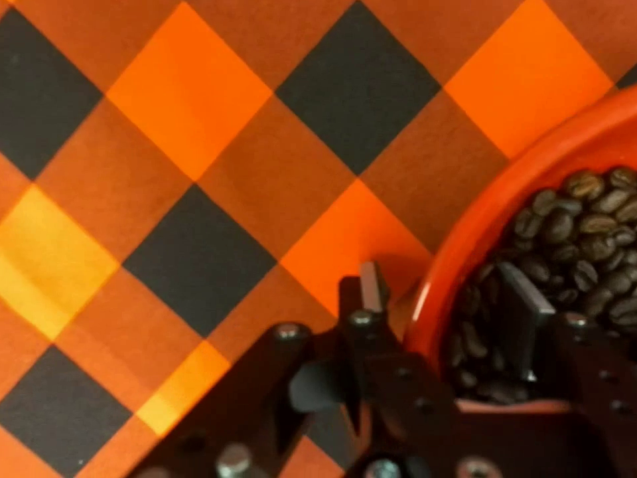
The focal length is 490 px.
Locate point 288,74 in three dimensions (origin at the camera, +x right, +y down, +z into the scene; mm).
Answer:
(-10, -56, 166)

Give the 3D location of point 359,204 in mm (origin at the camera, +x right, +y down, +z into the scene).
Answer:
(15, -12, 173)

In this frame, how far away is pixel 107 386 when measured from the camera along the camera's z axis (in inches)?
7.55

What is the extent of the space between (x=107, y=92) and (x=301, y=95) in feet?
0.218

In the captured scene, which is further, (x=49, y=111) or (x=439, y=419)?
(x=49, y=111)

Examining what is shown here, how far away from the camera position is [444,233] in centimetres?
17.2

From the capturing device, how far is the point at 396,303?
0.178 m

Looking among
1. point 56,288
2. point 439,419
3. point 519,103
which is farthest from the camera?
point 56,288

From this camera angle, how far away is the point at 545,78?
0.161 m

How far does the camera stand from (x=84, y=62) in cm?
17.0

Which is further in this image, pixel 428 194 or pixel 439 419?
pixel 428 194

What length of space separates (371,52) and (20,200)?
0.135 meters

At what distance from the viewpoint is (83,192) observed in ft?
0.585

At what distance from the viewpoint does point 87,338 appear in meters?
0.189

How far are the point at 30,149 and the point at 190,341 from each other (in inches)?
3.47

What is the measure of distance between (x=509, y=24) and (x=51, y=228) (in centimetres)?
17.5

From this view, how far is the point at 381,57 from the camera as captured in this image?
163mm

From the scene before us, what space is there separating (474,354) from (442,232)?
0.043m

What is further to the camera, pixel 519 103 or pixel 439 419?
pixel 519 103

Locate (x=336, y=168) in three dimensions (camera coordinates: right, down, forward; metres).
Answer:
(0.007, -0.025, 0.171)

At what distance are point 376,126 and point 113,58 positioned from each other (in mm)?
92

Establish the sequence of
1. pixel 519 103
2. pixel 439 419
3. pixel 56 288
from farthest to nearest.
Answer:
pixel 56 288
pixel 519 103
pixel 439 419

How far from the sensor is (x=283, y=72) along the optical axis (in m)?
0.166
